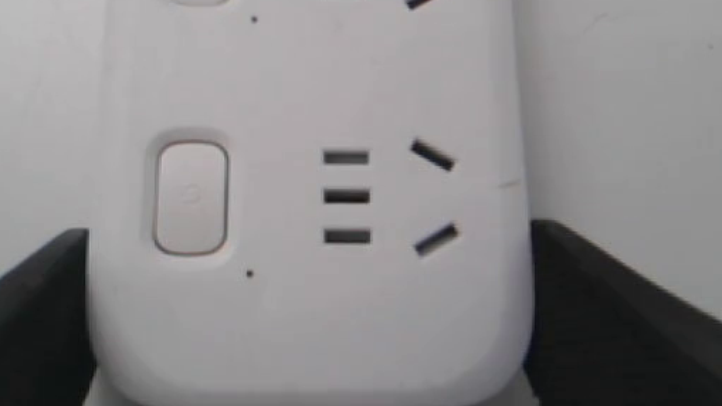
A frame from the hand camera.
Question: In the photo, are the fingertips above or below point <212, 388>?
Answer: Above

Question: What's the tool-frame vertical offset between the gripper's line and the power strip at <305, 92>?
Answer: Up by 3.7 cm

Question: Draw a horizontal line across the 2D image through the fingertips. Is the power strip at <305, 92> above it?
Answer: Yes

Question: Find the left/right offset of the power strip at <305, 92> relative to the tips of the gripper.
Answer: Left by 0.1 cm

